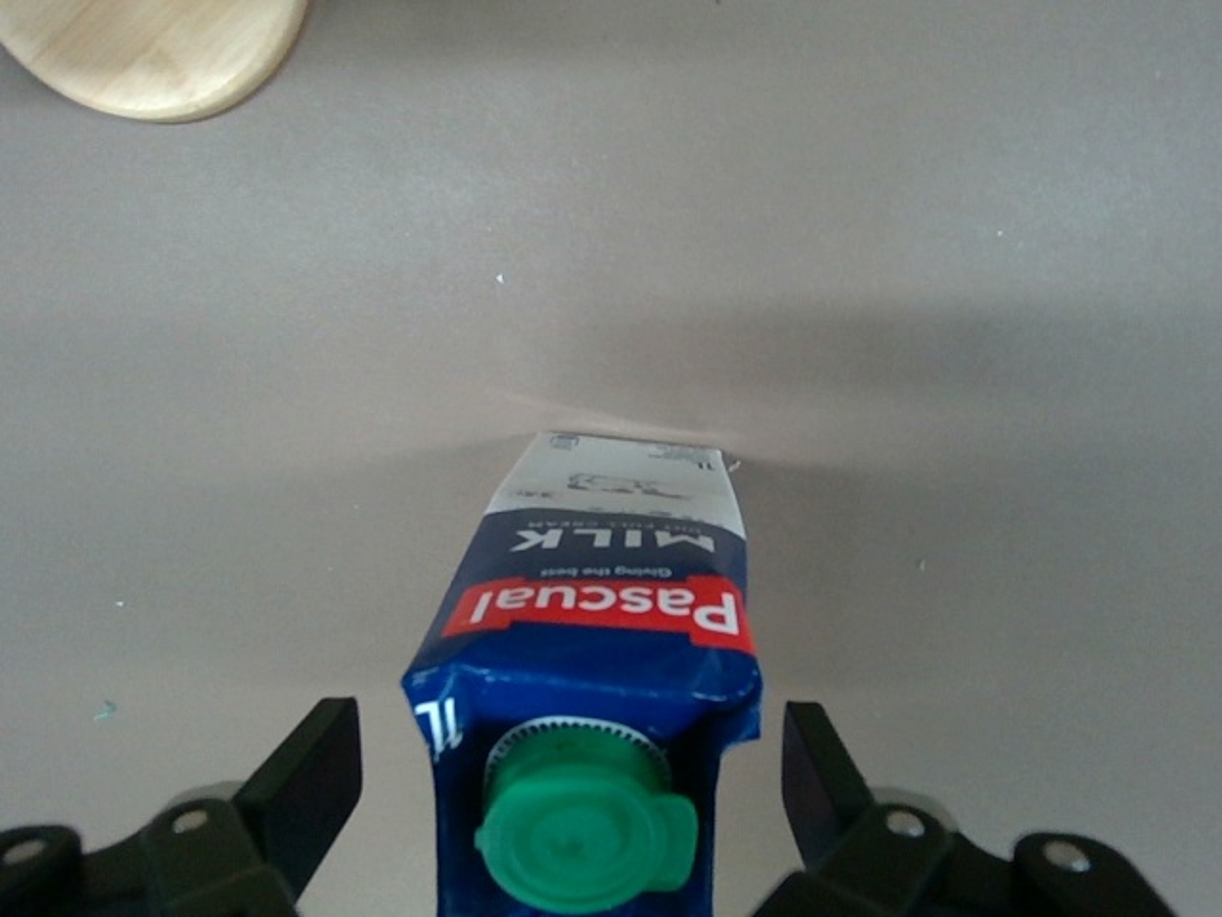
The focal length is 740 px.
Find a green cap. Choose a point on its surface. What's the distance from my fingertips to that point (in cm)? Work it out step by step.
Where the fingertips would meet: pixel (570, 746), depth ≈ 16.4 cm
Green cap: pixel (583, 831), depth ≈ 11.7 cm
Forward = object depth − fingertip depth = 11.7 − 16.4 = -4.7 cm
Right of the fingertips ≈ 0.5 cm
Down from the fingertips ≈ -0.4 cm
Distance = √(forward² + right² + down²) = √((-4.7)² + 0.5² + (-0.4)²) = 4.7 cm
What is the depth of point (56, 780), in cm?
35.7
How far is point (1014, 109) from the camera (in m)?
0.266
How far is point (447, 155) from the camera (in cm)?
27.7
